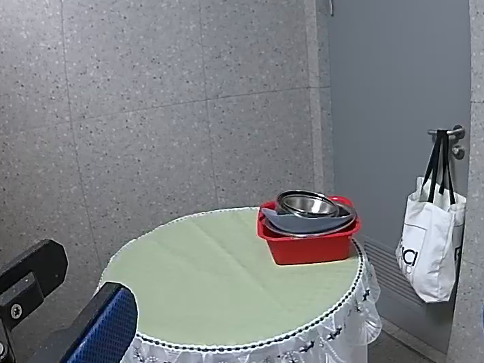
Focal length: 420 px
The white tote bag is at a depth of 1.437 meters.
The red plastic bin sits 0.883 meters from the camera.
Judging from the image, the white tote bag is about 0.617 meters long.
